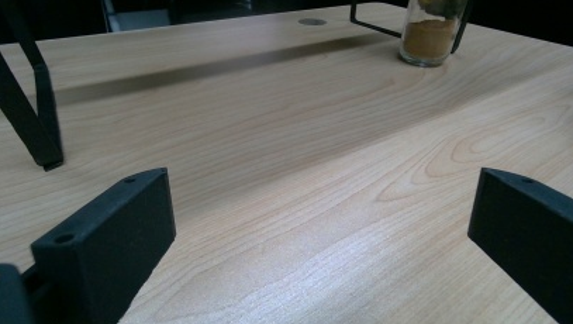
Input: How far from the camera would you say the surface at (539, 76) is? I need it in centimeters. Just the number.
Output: 44.6
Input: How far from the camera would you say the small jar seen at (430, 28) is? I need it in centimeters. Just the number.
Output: 42.2
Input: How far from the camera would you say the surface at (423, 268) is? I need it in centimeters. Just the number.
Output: 17.4
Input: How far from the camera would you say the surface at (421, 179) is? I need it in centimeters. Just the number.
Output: 24.1
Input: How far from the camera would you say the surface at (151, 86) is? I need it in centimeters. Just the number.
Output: 38.3
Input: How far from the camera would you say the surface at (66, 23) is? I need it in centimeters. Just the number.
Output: 154.3
